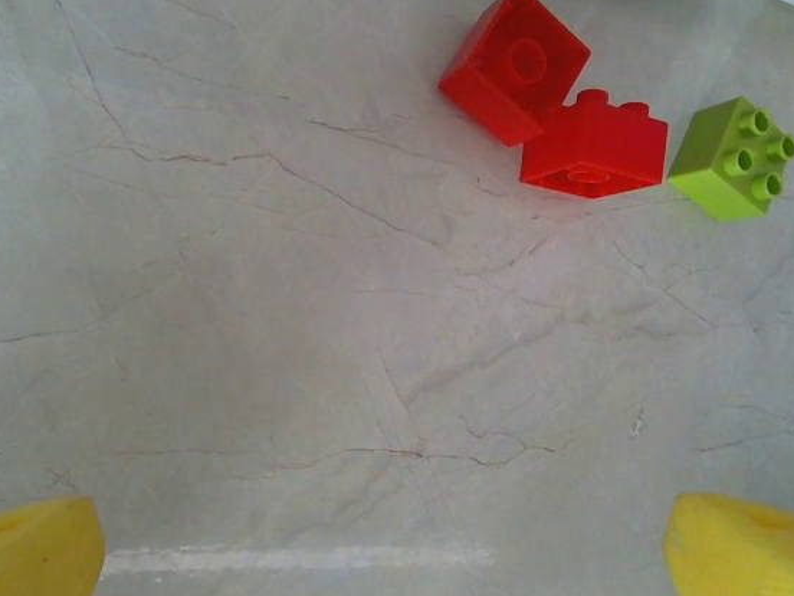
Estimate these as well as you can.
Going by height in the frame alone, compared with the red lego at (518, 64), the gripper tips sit lower.
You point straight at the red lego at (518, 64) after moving 4.1 cm to the right and 6.5 cm up.
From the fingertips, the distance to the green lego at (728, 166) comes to 18.0 cm.
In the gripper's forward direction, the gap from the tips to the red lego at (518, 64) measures 11.2 cm.
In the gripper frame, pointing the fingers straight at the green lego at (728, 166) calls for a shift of 12.2 cm to the right and 3.2 cm up.
